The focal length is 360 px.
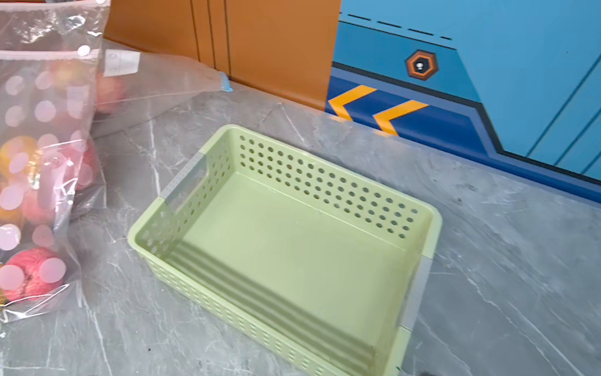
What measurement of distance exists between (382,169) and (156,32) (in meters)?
0.520

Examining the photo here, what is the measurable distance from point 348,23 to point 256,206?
0.957 feet

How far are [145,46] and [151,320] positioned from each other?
0.580 metres

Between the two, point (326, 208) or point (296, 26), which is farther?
point (296, 26)

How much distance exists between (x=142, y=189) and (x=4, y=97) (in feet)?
0.671

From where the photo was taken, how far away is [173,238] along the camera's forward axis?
1.463 feet

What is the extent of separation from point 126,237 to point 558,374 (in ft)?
1.723

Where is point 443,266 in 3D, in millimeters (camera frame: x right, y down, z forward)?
(177, 94, 479)

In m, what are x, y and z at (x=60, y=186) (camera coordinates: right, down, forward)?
(-0.308, -0.001, 0.426)

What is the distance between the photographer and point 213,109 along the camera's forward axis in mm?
632

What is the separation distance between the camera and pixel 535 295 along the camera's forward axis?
0.466 meters

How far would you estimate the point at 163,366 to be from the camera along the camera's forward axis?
1.225 feet

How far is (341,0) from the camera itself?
0.539 m

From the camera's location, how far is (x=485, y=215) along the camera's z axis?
0.535 m

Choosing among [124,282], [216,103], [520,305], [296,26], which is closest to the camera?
[124,282]

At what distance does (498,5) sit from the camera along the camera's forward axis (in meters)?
0.475

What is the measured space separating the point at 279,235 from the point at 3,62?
431mm

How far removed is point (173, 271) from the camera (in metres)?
0.352

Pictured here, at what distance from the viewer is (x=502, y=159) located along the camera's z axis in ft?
1.995

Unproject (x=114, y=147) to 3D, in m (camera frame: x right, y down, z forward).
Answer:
(-0.308, -0.062, 0.561)

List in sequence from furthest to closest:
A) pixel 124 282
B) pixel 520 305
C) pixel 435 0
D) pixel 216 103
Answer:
1. pixel 216 103
2. pixel 435 0
3. pixel 520 305
4. pixel 124 282

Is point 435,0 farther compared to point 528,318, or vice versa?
point 435,0

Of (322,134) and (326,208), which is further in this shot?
(322,134)
